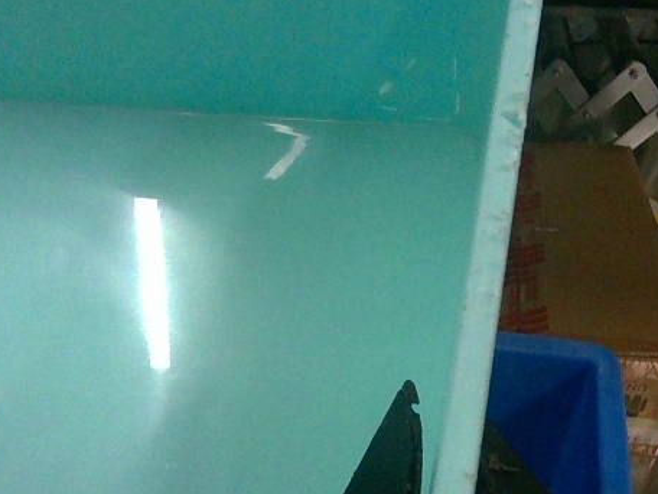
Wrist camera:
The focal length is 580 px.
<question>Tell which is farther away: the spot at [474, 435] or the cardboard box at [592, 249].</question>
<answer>the cardboard box at [592, 249]</answer>
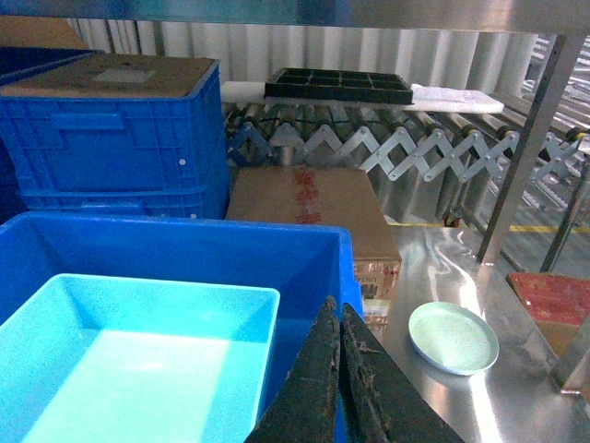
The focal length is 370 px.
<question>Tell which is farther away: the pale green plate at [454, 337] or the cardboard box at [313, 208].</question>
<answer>the cardboard box</answer>
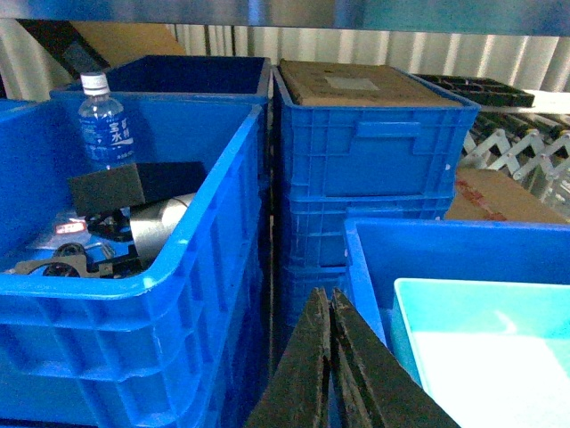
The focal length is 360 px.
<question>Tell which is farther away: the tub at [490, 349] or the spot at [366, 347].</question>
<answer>the tub at [490, 349]</answer>
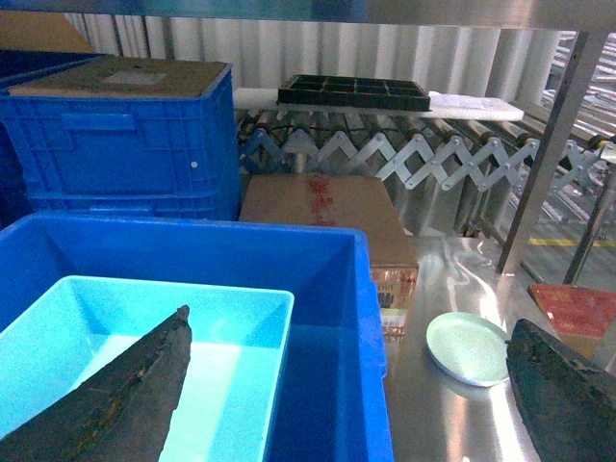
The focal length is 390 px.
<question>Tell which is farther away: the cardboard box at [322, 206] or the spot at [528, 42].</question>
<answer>the spot at [528, 42]</answer>
